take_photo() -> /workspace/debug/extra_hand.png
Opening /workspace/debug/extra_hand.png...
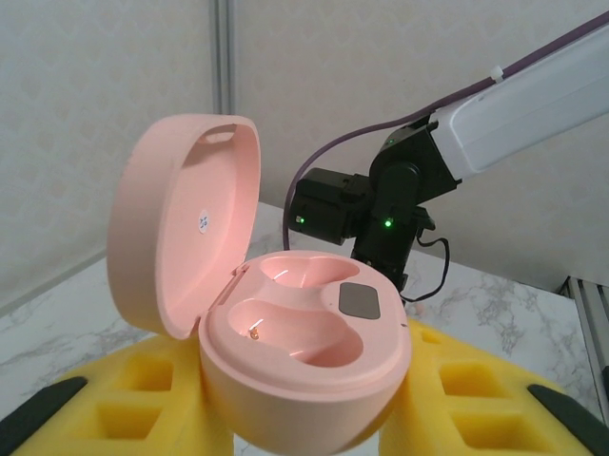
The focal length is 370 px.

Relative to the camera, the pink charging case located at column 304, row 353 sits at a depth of eight centimetres.
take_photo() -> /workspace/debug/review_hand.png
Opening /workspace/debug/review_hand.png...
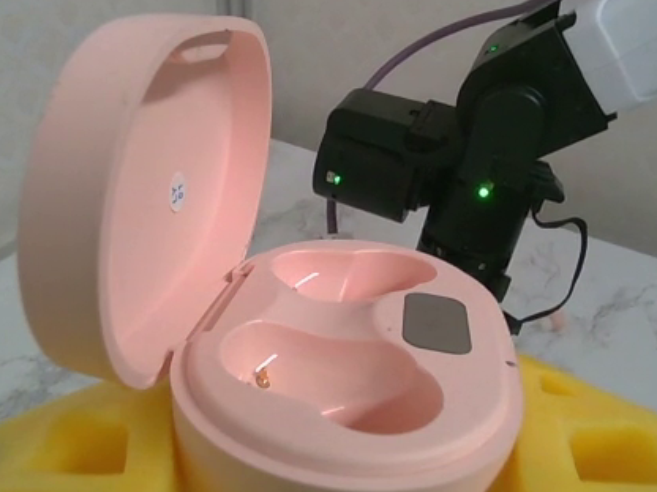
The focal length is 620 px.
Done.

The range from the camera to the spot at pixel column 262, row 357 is eight centimetres.
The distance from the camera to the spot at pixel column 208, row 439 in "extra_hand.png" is seven centimetres.
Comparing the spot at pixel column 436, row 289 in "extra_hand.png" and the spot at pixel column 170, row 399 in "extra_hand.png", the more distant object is the spot at pixel column 436, row 289 in "extra_hand.png".
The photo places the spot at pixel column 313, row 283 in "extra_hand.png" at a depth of ten centimetres.
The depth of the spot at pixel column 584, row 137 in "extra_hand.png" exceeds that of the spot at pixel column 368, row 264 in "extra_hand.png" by nineteen centimetres.
